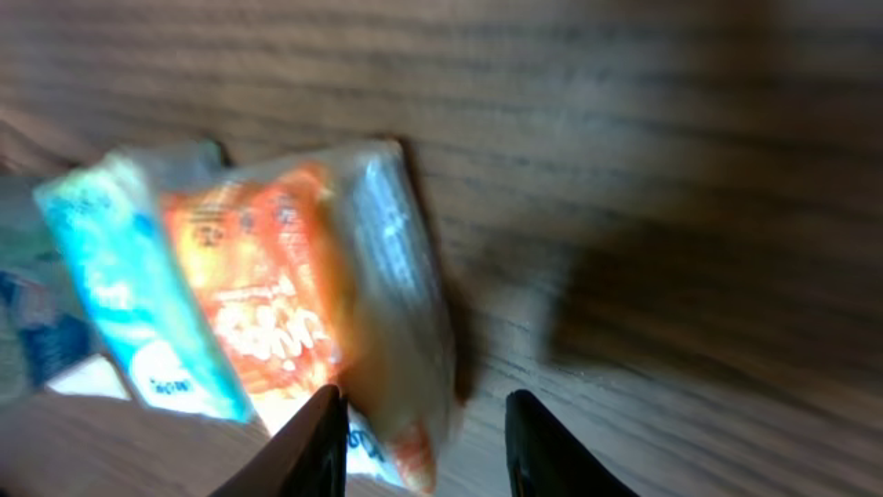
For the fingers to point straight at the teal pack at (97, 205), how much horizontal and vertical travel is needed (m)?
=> 0.082m left, 0.036m up
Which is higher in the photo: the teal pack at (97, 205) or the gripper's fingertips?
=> the teal pack at (97, 205)
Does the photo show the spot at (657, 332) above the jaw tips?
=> yes
